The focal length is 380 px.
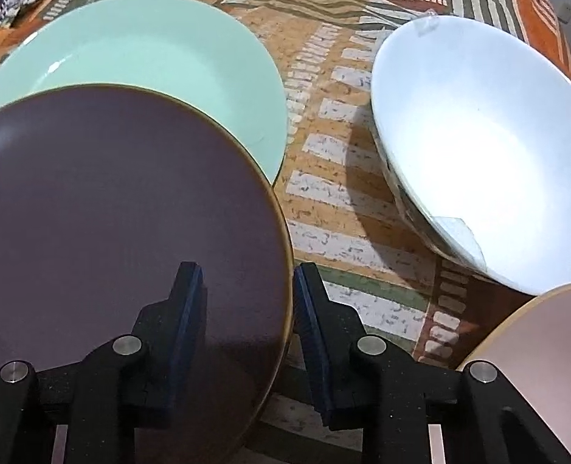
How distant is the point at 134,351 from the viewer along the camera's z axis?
0.074 meters

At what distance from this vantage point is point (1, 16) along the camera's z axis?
420mm

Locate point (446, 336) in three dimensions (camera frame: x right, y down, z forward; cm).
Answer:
(6.8, 4.5, 14.4)

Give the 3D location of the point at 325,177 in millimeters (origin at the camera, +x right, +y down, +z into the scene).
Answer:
(19, -25, 174)

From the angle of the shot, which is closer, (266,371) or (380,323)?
(266,371)

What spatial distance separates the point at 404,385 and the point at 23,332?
139 mm

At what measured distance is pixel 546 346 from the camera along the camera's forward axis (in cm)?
11.0

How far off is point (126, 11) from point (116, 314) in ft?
0.619

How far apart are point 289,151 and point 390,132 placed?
6.3 centimetres

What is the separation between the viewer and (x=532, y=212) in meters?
0.169

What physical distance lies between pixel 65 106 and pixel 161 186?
67 mm

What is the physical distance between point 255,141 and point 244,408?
0.119 m

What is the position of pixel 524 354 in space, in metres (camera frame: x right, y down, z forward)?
(0.084, 0.045, 0.108)

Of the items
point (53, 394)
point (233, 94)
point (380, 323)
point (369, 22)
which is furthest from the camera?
point (369, 22)

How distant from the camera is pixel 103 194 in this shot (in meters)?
0.146

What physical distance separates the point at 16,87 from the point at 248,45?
14.7cm

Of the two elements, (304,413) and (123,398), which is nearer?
(123,398)

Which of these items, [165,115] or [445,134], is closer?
[165,115]

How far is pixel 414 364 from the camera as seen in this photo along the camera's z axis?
7.4 centimetres

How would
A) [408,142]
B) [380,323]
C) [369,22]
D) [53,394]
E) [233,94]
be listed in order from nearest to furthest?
[53,394]
[380,323]
[408,142]
[233,94]
[369,22]

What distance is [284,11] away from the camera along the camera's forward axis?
244mm

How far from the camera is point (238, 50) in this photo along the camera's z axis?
191mm

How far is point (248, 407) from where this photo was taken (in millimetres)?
109
